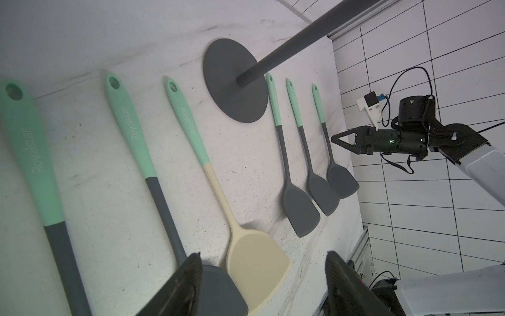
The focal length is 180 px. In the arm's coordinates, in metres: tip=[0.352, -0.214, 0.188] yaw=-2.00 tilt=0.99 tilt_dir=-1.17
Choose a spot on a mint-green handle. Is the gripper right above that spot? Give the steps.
Mint-green handle: pixel (120, 101)
Going straight down, the gripper lands at: (162, 226)
Error right in the picture ≈ -0.055 m
Error up in the picture ≈ 0.125 m
Picture right, in the arm's axes = (cos(yaw), sin(yaw)) = (cos(-2.00), sin(-2.00)) = (-0.416, -0.909)
Picture up, in the arm's axes = (-sin(yaw), cos(yaw)) = (0.909, -0.416)
Move = error right * picture right + error up * picture up = -0.055 * (-0.416, -0.909) + 0.125 * (0.909, -0.416) = (0.137, -0.002) m
Goal = tip + move = (0.352, -0.214) + (0.137, -0.002) = (0.489, -0.216) m
Distance to move = sqrt(0.137^2 + (-0.002)^2) = 0.137 m
Lined up (within 0.02 m)? 0.137 >= 0.02, so no
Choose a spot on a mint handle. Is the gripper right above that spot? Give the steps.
Mint handle: pixel (176, 97)
Going straight down, the gripper lands at: (162, 226)
Error right in the picture ≈ 0.002 m
Error up in the picture ≈ 0.153 m
Picture right, in the arm's axes = (cos(yaw), sin(yaw)) = (cos(-2.00), sin(-2.00)) = (-0.416, -0.909)
Picture up, in the arm's axes = (-sin(yaw), cos(yaw)) = (0.909, -0.416)
Move = error right * picture right + error up * picture up = 0.002 * (-0.416, -0.909) + 0.153 * (0.909, -0.416) = (0.138, -0.065) m
Goal = tip + move = (0.352, -0.214) + (0.138, -0.065) = (0.490, -0.279) m
Distance to move = sqrt(0.138^2 + (-0.065)^2) = 0.153 m
Lined up (within 0.02 m)? 0.153 >= 0.02, so no
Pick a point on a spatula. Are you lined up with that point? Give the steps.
Spatula: pixel (258, 263)
Going straight down, the gripper lands at: (162, 226)
Error right in the picture ≈ 0.133 m
Error up in the picture ≈ -0.063 m
Picture right, in the arm's axes = (cos(yaw), sin(yaw)) = (cos(-2.00), sin(-2.00)) = (-0.416, -0.909)
Picture up, in the arm's axes = (-sin(yaw), cos(yaw)) = (0.909, -0.416)
Move = error right * picture right + error up * picture up = 0.133 * (-0.416, -0.909) + (-0.063) * (0.909, -0.416) = (-0.113, -0.095) m
Goal = tip + move = (0.352, -0.214) + (-0.113, -0.095) = (0.239, -0.309) m
Distance to move = sqrt((-0.113)^2 + (-0.095)^2) = 0.148 m
Lined up (within 0.02 m)? 0.148 >= 0.02, so no
